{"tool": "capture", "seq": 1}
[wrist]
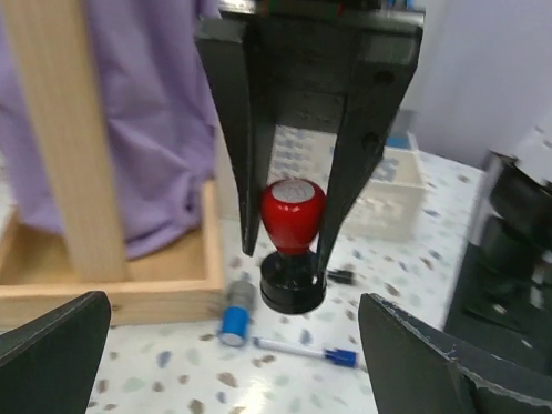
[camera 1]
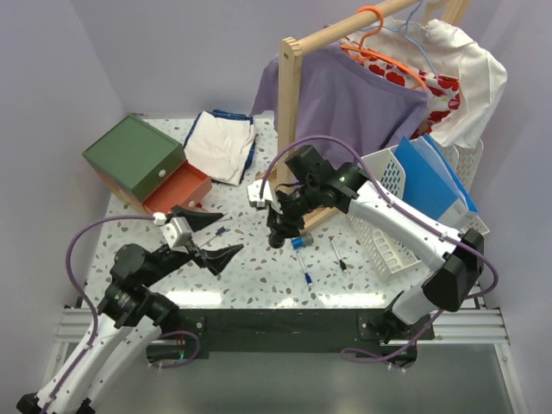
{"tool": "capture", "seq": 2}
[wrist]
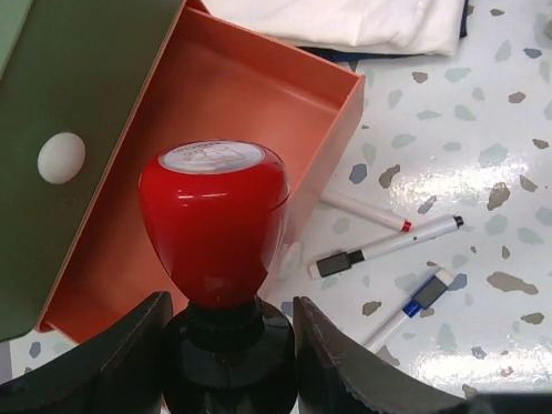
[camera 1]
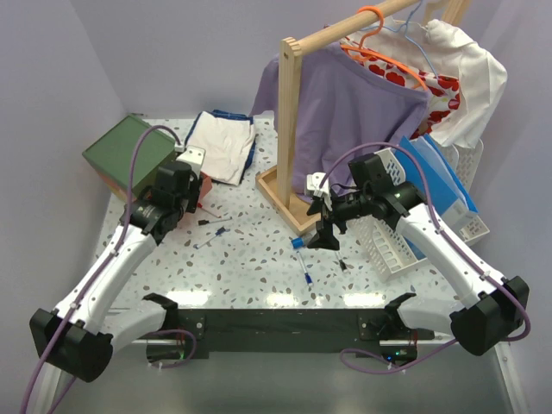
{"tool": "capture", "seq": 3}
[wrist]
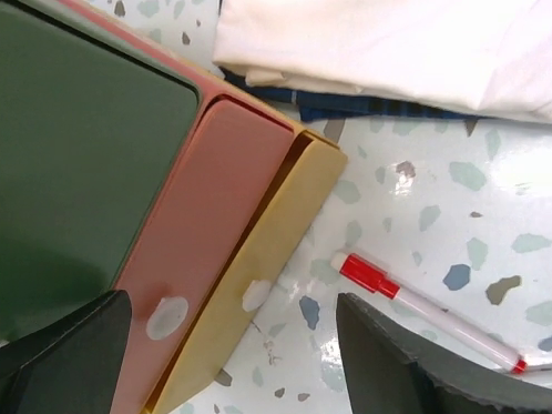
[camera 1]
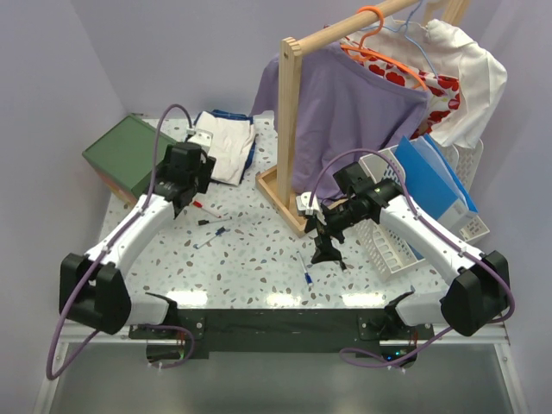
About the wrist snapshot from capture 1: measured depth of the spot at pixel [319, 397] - 40 cm
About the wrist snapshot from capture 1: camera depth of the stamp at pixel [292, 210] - 22 cm
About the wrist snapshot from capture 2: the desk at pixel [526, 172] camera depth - 30 cm
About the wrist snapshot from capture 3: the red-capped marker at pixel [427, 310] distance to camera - 24 cm
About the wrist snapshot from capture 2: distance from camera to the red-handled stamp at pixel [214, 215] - 9 cm
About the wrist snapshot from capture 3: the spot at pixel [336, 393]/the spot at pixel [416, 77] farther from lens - The spot at pixel [336, 393]
